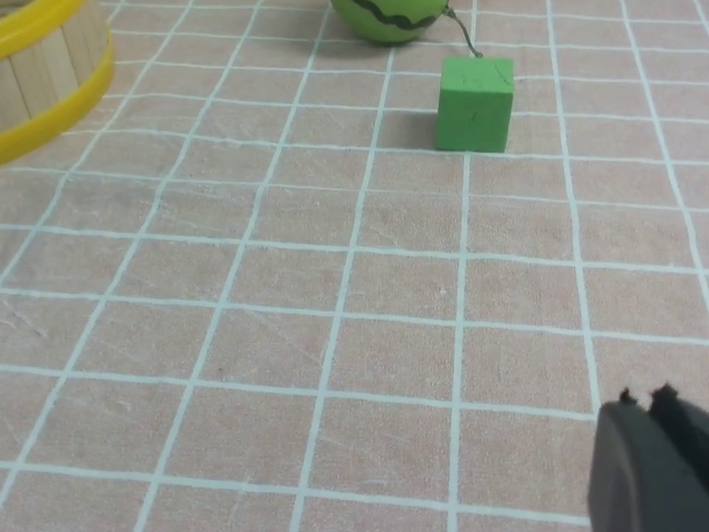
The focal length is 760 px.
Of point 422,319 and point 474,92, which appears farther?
point 474,92

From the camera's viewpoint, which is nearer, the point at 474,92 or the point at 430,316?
the point at 430,316

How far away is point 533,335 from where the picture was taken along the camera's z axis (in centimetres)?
28.8

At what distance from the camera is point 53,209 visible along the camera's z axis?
0.354 meters

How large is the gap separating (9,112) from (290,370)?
0.209 m

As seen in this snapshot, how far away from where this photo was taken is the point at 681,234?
1.076 ft

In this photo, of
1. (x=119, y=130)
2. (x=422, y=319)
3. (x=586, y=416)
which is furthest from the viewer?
(x=119, y=130)

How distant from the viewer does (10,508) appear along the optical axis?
0.790 ft

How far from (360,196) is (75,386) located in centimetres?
15.2

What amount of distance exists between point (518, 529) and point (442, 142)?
0.674 ft

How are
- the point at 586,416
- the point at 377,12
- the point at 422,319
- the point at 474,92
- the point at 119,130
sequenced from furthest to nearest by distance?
the point at 377,12 → the point at 119,130 → the point at 474,92 → the point at 422,319 → the point at 586,416

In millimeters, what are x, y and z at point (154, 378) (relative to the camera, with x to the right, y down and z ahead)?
(-74, 41, 278)

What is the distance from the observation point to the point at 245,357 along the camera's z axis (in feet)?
0.932

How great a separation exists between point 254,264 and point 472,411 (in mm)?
114

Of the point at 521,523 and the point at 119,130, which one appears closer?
the point at 521,523

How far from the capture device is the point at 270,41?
0.474m

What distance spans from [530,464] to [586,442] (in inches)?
0.85

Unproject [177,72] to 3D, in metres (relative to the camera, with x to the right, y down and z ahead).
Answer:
(-0.104, -0.114, 0.447)

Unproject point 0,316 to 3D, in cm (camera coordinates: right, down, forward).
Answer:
(-14.2, 2.0, 30.4)

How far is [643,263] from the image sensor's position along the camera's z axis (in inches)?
12.44

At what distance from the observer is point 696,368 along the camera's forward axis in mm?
274

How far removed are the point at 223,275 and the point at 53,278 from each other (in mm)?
72

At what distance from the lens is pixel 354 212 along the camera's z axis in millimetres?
346
